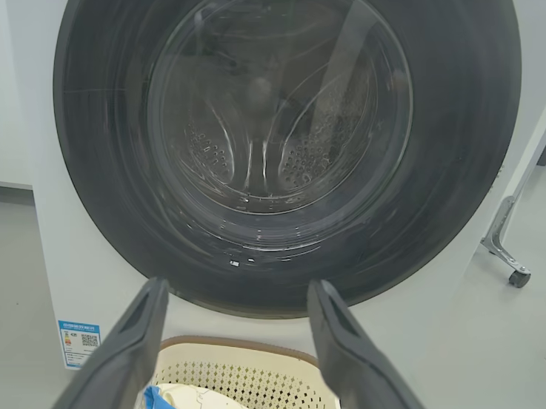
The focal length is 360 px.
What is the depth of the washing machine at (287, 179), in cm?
42.6
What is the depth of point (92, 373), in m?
0.074
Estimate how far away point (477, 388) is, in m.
0.708
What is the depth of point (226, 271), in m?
0.463
